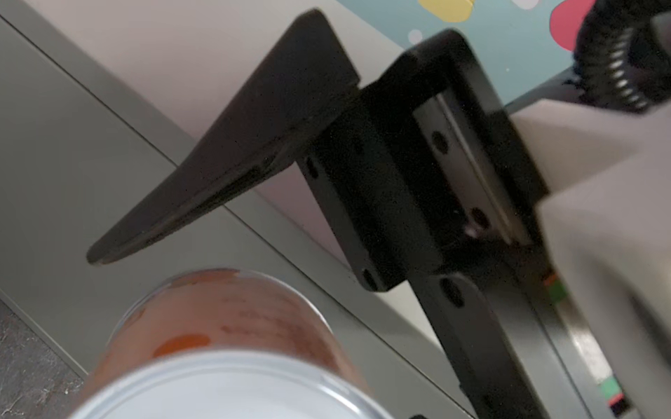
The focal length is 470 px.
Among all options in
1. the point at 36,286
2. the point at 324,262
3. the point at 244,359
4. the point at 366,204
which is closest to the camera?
the point at 244,359

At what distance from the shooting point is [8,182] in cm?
30.6

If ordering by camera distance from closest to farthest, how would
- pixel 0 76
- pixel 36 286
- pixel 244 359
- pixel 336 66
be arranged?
pixel 244 359, pixel 336 66, pixel 0 76, pixel 36 286

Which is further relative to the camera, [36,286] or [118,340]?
[36,286]

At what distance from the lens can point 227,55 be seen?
0.264 metres

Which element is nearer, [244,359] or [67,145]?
[244,359]

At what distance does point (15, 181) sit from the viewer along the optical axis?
11.84 inches

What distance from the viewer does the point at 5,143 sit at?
0.282 metres

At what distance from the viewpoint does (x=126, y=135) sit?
22.8 centimetres

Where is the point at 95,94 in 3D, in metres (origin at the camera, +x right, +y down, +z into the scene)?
(-0.122, -0.055, 0.222)

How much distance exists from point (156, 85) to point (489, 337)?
18.0 cm

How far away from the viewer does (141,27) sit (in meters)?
0.241

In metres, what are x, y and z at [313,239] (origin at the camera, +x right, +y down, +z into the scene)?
(-0.011, 0.013, 0.212)

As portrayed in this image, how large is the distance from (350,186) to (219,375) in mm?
90

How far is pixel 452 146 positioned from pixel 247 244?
5.13 inches

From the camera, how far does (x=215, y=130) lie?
0.352 feet

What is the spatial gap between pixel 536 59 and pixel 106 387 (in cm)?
74.4

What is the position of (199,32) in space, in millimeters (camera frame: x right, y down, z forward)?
(-78, -95, 263)

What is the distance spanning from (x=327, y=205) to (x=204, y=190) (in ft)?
0.202

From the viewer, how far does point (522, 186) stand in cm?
11.9

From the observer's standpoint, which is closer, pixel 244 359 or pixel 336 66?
pixel 244 359

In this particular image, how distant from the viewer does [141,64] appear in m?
0.223

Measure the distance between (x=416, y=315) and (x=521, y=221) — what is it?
102 mm
